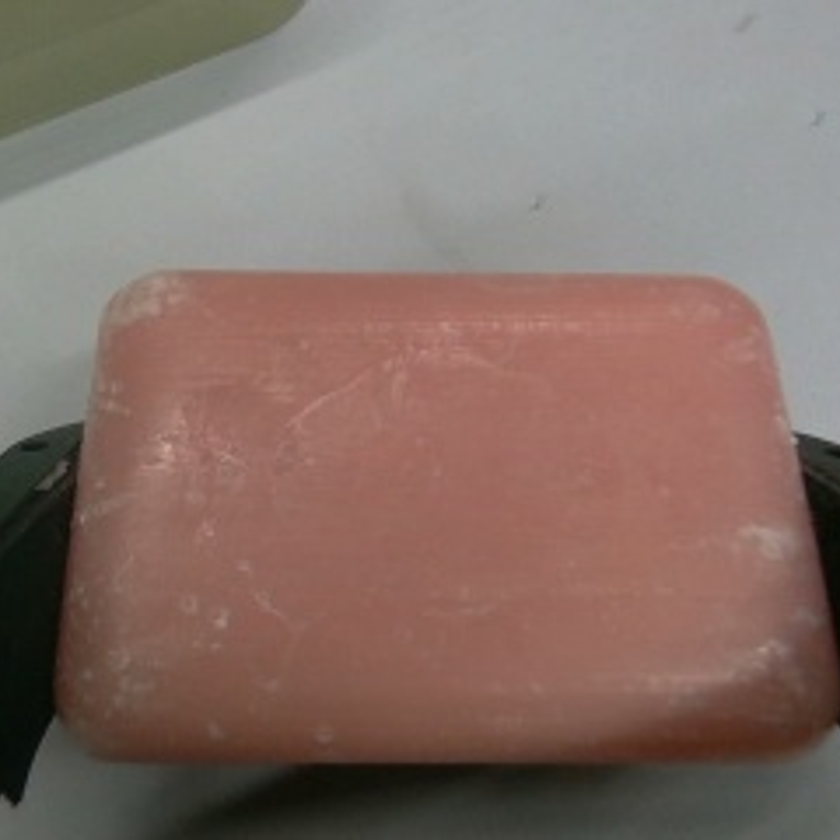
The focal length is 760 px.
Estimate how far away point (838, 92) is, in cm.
12.7
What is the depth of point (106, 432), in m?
0.07
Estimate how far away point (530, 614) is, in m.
0.07
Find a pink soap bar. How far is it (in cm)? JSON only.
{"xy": [446, 544], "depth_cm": 6.9}
